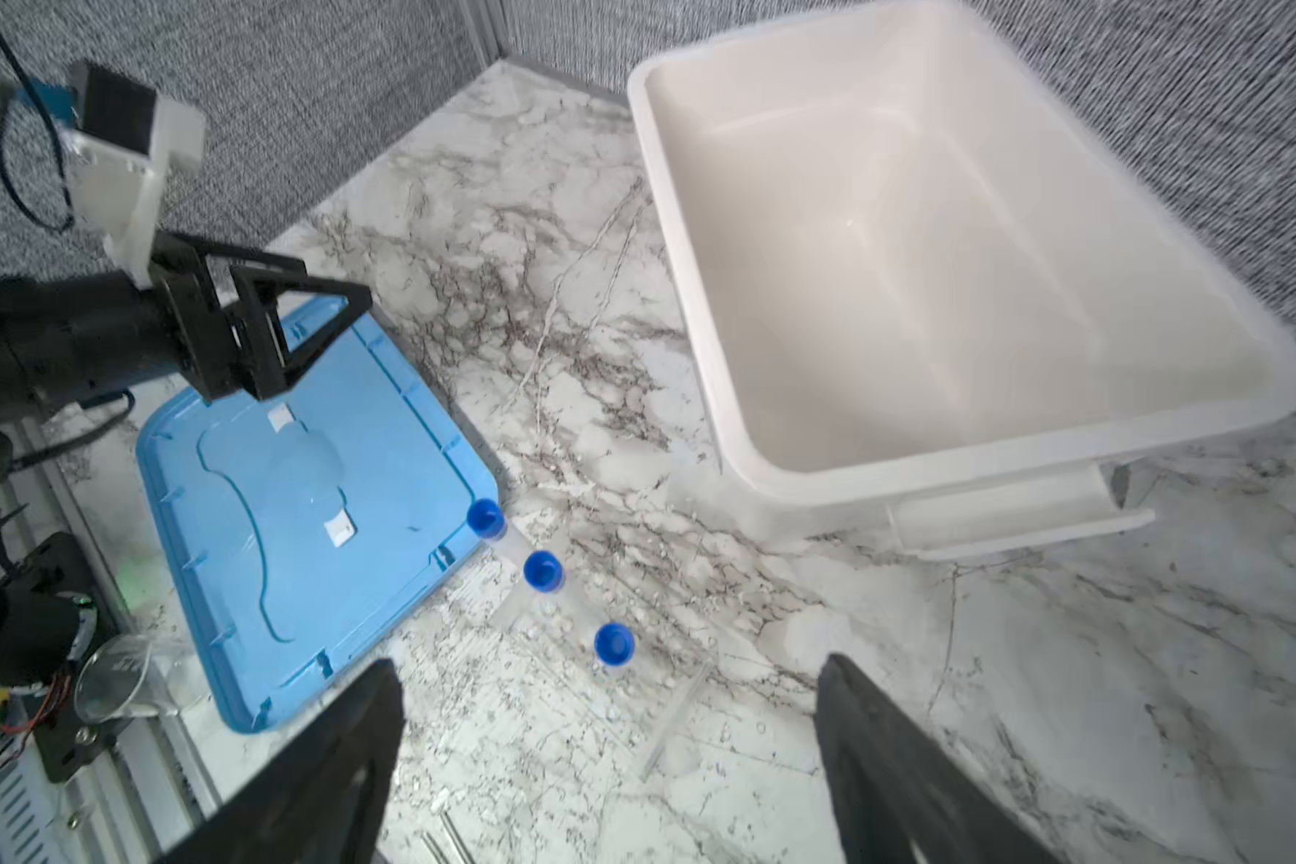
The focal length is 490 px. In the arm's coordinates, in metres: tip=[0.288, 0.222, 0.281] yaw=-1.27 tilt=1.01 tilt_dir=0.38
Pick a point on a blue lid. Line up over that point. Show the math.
Blue lid: pixel (311, 492)
Going straight down, the gripper lands at: (649, 708)
Offset right in the picture ≈ -0.285 m
Offset up in the picture ≈ 0.158 m
Picture right, in the arm's axes = (cos(yaw), sin(yaw)) = (cos(-1.27), sin(-1.27)) = (0.296, -0.955)
Picture up, in the arm's axes = (-sin(yaw), cos(yaw)) = (0.955, 0.296)
Move = offset right × picture right + offset up × picture up = -0.285 × (0.296, -0.955) + 0.158 × (0.955, 0.296) = (0.067, 0.319) m
Target = tip + move = (0.288, 0.222) + (0.067, 0.319) = (0.355, 0.541) m
Distance to move = √(0.067² + 0.319²) = 0.326 m
Already lined up (within 0.02 m)? 0.326 ≥ 0.02, so no
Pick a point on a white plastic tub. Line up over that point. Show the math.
White plastic tub: pixel (962, 319)
Going straight down, the gripper lands at: (649, 708)
Offset right in the picture ≈ 0.248 m
Offset up in the picture ≈ 0.230 m
Picture right, in the arm's axes = (cos(yaw), sin(yaw)) = (cos(-1.27), sin(-1.27)) = (0.296, -0.955)
Picture up, in the arm's axes = (-sin(yaw), cos(yaw)) = (0.955, 0.296)
Move = offset right × picture right + offset up × picture up = 0.248 × (0.296, -0.955) + 0.230 × (0.955, 0.296) = (0.293, -0.169) m
Target = tip + move = (0.288, 0.222) + (0.293, -0.169) = (0.581, 0.053) m
Distance to move = √(0.293² + (-0.169)²) = 0.338 m
Already lined up (within 0.02 m)? 0.338 ≥ 0.02, so no
